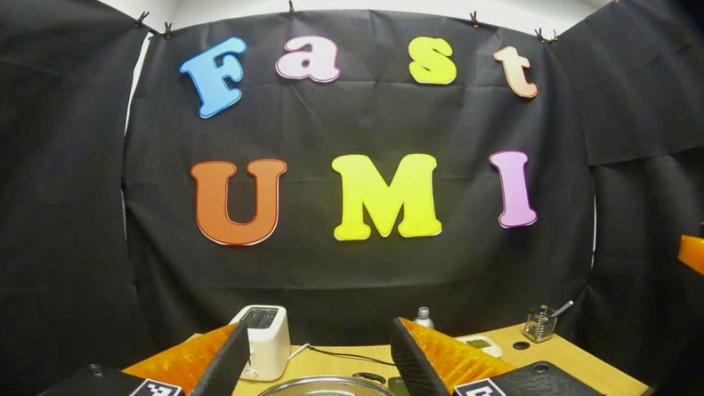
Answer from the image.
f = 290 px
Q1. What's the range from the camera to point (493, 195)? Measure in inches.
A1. around 34.8 inches

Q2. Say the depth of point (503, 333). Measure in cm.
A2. around 68.3 centimeters

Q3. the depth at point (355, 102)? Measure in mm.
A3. around 892 millimeters

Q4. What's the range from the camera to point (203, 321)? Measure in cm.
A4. around 76.8 centimeters

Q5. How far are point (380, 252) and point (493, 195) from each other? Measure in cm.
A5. around 44.2 centimeters

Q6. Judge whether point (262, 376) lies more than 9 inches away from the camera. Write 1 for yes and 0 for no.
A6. 1

